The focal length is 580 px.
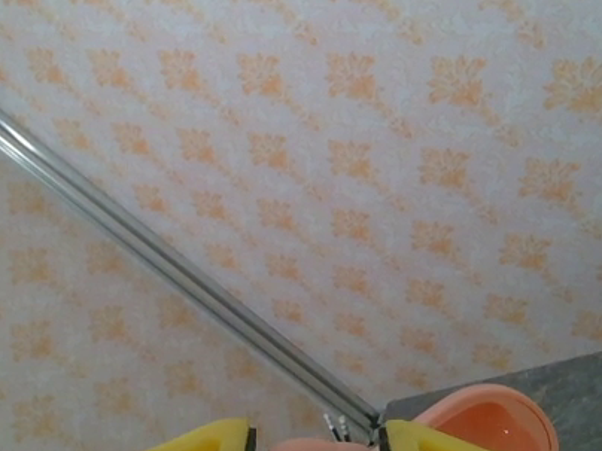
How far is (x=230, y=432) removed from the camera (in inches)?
3.31

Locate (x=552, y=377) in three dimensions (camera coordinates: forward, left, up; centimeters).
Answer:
(65.8, -29.0, -17.5)

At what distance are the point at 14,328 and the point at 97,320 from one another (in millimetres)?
99

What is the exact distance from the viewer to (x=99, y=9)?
59.0 cm

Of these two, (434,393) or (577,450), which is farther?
(434,393)

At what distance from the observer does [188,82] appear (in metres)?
0.607

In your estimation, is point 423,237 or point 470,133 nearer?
point 470,133

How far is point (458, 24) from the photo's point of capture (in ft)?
1.479

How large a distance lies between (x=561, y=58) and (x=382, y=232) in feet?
0.890

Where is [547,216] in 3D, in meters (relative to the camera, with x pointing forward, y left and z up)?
(0.538, -0.232, 0.009)

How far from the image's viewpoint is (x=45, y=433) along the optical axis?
68.0cm

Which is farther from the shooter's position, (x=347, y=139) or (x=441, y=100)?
(x=347, y=139)

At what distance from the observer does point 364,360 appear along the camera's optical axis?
0.840m

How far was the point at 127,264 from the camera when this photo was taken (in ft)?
2.681

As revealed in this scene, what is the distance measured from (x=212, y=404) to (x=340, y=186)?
380 mm

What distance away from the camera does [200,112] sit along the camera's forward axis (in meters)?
0.631

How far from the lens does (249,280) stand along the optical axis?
2.674 feet

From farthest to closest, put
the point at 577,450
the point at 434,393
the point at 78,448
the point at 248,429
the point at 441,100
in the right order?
the point at 434,393
the point at 78,448
the point at 577,450
the point at 441,100
the point at 248,429

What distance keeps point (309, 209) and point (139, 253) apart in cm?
28.7

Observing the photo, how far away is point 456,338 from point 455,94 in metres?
0.344

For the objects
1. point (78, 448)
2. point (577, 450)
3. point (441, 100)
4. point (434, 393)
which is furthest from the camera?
point (434, 393)

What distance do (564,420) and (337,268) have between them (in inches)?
11.93

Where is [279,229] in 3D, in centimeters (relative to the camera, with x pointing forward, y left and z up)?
(71.3, 2.6, -0.5)
